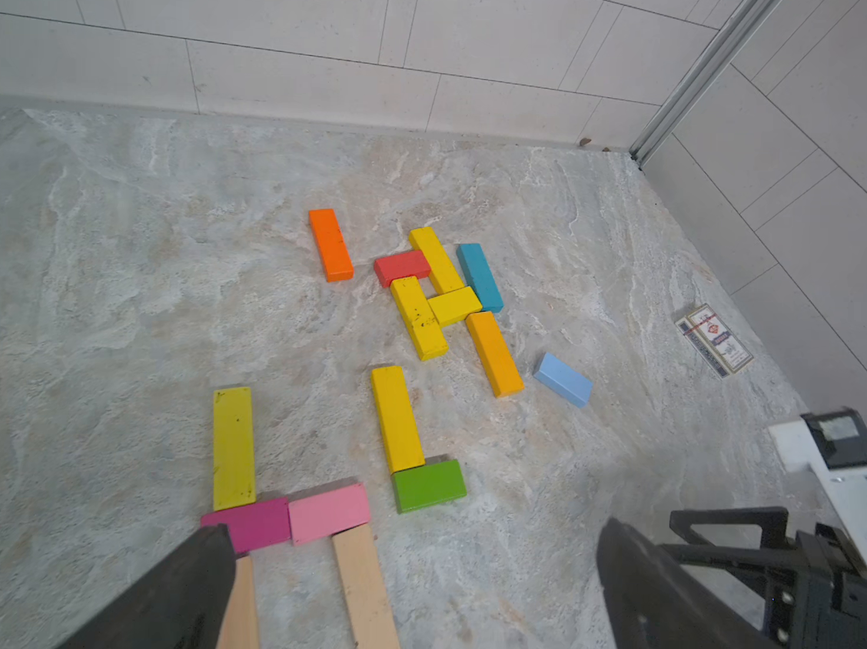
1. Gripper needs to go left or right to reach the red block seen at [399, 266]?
Left, judging by the image.
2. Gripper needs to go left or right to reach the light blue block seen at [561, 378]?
Right, judging by the image.
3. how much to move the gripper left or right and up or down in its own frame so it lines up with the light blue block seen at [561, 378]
Move the gripper 155 mm to the right and 162 mm down.
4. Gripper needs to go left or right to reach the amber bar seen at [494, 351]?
Right, judging by the image.
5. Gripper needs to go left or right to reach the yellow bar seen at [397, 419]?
Left, judging by the image.
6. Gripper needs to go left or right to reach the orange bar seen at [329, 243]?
Left, judging by the image.
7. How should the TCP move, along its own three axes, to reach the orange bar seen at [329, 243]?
In the end effector's own frame, reaching the orange bar seen at [329, 243] takes a move of 97 mm to the left, 41 mm down and 355 mm forward.
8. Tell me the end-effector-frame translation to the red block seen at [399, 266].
The hand-frame displacement from the fingertips to the red block seen at [399, 266] is 21 mm to the left, 66 mm down and 352 mm forward.
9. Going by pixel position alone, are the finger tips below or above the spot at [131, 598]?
The finger tips appear above the spot at [131, 598] in the picture.
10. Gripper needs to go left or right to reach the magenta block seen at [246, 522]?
Left, judging by the image.
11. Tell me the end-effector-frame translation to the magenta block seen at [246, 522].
Using the gripper's own axes, the move from the fingertips to the magenta block seen at [246, 522] is 125 mm to the left, 169 mm down and 131 mm forward.
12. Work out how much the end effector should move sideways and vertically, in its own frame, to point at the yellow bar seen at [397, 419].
To center the yellow bar seen at [397, 419] on the tool axis, the gripper moves 19 mm to the left and 153 mm down.
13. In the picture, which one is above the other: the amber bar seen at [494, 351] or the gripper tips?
The amber bar seen at [494, 351] appears above the gripper tips in the picture.
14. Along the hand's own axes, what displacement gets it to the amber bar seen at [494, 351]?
Using the gripper's own axes, the move from the fingertips to the amber bar seen at [494, 351] is 80 mm to the right, 134 mm down and 293 mm forward.
